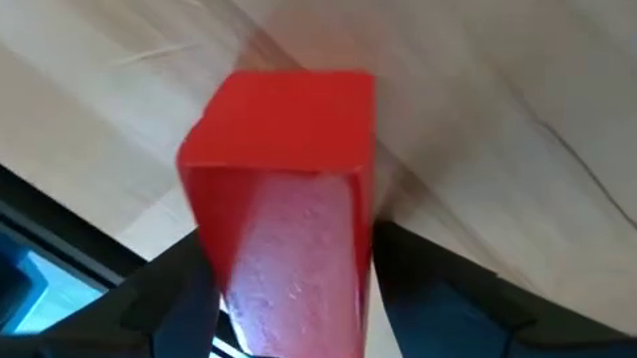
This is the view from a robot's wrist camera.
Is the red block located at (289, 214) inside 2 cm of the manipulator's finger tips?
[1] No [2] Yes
1
